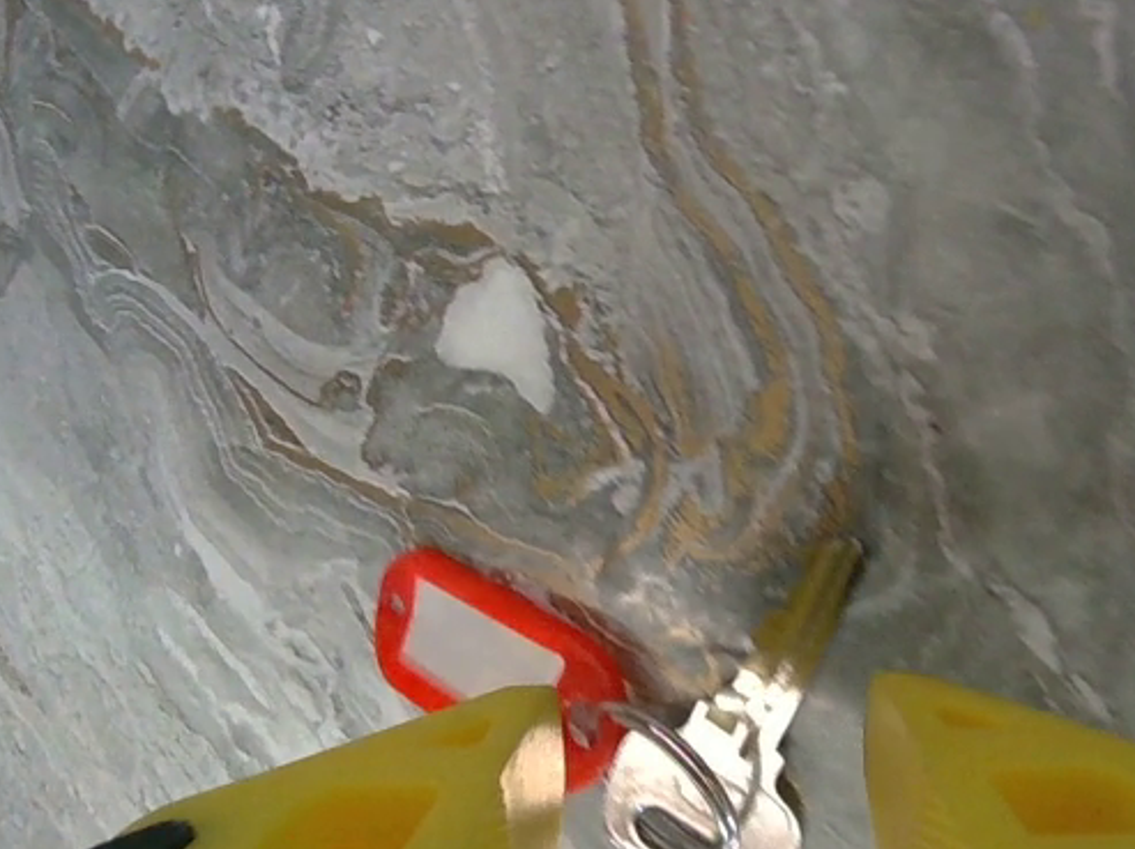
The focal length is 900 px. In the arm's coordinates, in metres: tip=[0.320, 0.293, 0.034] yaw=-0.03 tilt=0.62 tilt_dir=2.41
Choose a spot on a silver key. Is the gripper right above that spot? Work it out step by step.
Silver key: at (763, 760)
Going straight down, the gripper lands at: (776, 669)
Error right in the image ≈ -0.002 m
Error up in the image ≈ -0.012 m
Image right, in the arm's axes = (cos(yaw), sin(yaw)) = (cos(-0.03), sin(-0.03)) = (1.000, -0.030)
Image up, in the arm's axes = (-sin(yaw), cos(yaw)) = (0.030, 1.000)
Move = error right × image right + error up × image up = -0.002 × (1.000, -0.030) + (-0.012) × (0.030, 1.000) = (-0.002, -0.012) m
New position = tip + move = (0.320, 0.293) + (-0.002, -0.012) = (0.318, 0.281) m
Distance to move = √((-0.002)² + (-0.012)²) = 0.012 m
Lined up (within 0.02 m)? 0.012 < 0.02, so yes
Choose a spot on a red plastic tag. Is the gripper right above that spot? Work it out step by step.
Red plastic tag: at (475, 649)
Going straight down, the gripper lands at: (776, 669)
Error right in the image ≈ -0.047 m
Error up in the image ≈ -0.004 m
Image right, in the arm's axes = (cos(yaw), sin(yaw)) = (cos(-0.03), sin(-0.03)) = (1.000, -0.030)
Image up, in the arm's axes = (-sin(yaw), cos(yaw)) = (0.030, 1.000)
Move = error right × image right + error up × image up = -0.047 × (1.000, -0.030) + (-0.004) × (0.030, 1.000) = (-0.047, -0.003) m
New position = tip + move = (0.320, 0.293) + (-0.047, -0.003) = (0.273, 0.290) m
Distance to move = √((-0.047)² + (-0.003)²) = 0.047 m
Lined up (within 0.02 m)? 0.047 ≥ 0.02, so no
